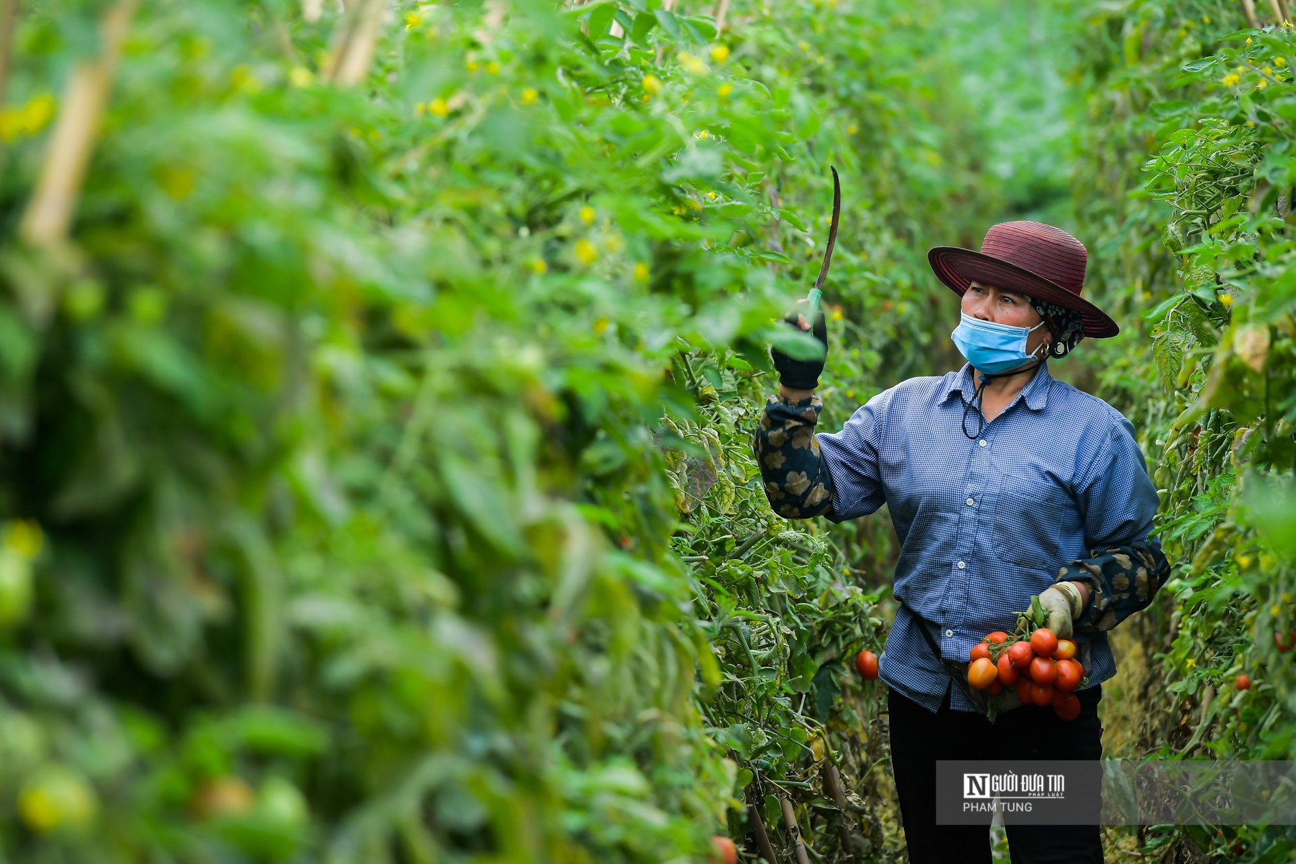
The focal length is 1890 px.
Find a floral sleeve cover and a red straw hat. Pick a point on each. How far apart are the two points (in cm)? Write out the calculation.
Floral sleeve cover: at (792, 459), depth ≈ 313.6 cm
Red straw hat: at (1025, 269), depth ≈ 324.8 cm
Gap in the image plane ≈ 52.4 cm
Depth gap = 324.8 − 313.6 = 11.2 cm
Total distance = √(gap in the image plane² + depth gap²) = √(52.4² + 11.2²) = 53.6 cm
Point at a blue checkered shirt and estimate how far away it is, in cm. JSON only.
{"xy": [985, 509], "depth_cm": 317.8}
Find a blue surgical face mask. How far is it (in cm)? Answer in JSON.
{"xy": [992, 344], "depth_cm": 323.5}
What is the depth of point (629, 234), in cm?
233.3
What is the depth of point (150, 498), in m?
1.927
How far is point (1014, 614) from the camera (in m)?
3.143
